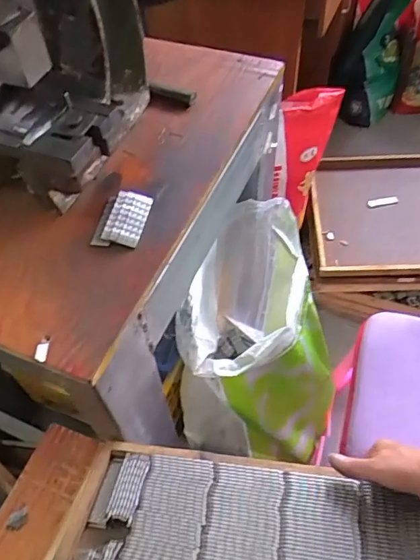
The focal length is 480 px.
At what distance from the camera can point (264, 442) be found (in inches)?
37.33

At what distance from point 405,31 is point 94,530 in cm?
194.8

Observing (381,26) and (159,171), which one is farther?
(381,26)

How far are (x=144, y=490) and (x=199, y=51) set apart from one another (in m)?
0.691

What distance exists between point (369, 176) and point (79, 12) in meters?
1.059

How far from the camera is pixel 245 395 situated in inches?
31.50

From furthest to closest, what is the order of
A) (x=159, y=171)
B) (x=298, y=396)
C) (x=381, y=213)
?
(x=381, y=213), (x=298, y=396), (x=159, y=171)

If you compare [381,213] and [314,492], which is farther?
[381,213]

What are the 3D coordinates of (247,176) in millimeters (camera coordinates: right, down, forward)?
(63, -175, 806)

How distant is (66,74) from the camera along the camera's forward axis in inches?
24.06

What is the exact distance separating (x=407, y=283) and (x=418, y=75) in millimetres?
1062

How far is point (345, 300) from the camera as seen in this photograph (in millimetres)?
1291

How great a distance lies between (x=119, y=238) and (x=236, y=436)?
1.844 feet

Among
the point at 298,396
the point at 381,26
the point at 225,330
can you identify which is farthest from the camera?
the point at 381,26

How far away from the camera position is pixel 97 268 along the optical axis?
52.6 cm

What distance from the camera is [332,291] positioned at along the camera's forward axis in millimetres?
1258

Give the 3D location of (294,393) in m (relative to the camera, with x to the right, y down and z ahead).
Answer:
(0.177, 0.240, 1.001)

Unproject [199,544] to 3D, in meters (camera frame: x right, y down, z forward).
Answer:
(-0.010, 0.274, 0.489)

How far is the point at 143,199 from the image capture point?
1.939ft

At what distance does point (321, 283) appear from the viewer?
4.035ft

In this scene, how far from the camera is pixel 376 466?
0.485 m

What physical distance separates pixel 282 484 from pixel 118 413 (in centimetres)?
20.1

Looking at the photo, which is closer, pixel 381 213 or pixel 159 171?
pixel 159 171
